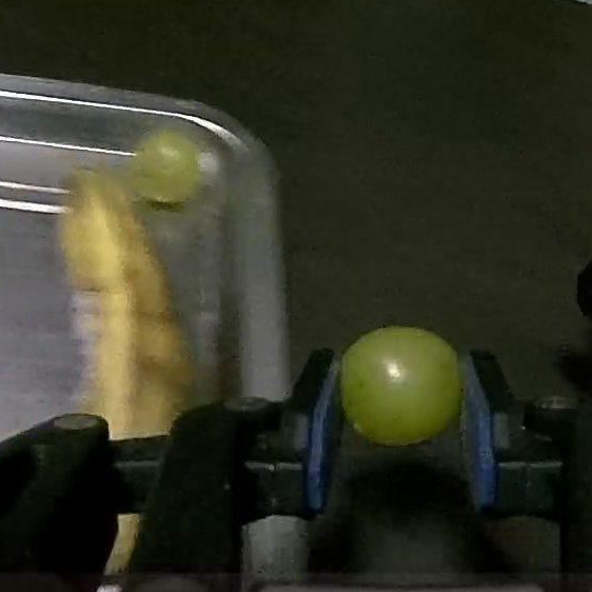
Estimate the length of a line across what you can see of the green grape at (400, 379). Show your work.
Real size ≈ 2.4 cm
Endpoints: (400, 326), (400, 447)
Size in the image = 447 − 326 = 121 px
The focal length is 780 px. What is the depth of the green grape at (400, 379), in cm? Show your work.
Distance from the camera = focal length × real size / size in the image = 780 × 2.4 / 121 = 15.5 cm
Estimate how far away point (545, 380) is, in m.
0.28
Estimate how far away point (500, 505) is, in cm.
10.5
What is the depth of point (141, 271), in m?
0.21
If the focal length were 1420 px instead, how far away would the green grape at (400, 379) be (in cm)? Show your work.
Distance from the camera = focal length × real size / size in the image = 1420 × 2.4 / 121 = 28.2 cm
